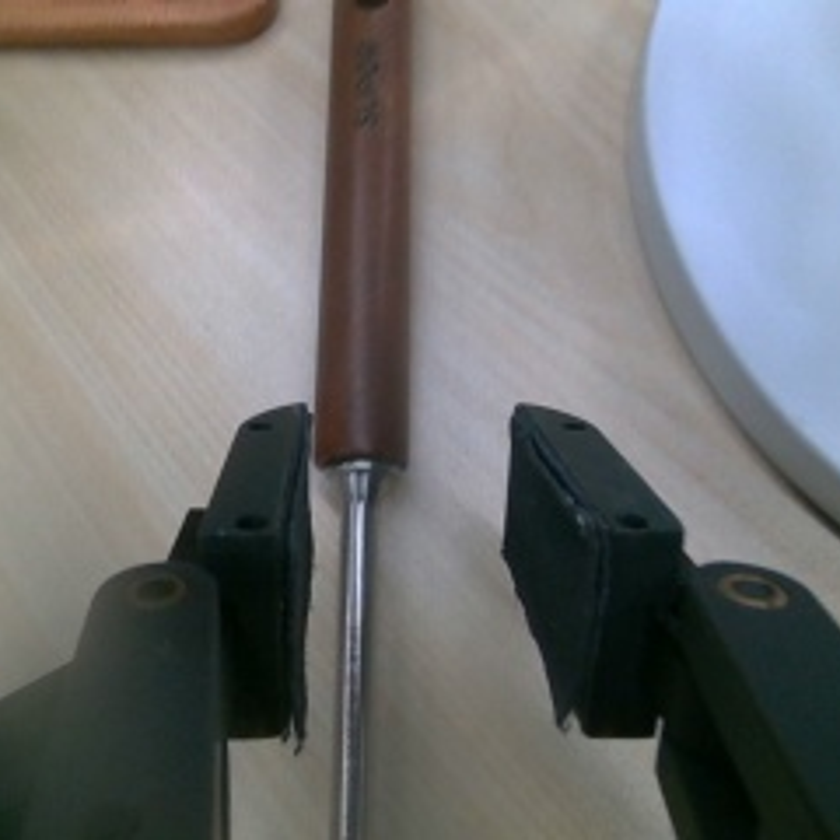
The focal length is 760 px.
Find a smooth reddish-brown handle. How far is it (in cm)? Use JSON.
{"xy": [365, 250], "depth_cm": 14.4}
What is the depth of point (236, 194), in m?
0.17
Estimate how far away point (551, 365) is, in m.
0.15
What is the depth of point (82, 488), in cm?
15.3
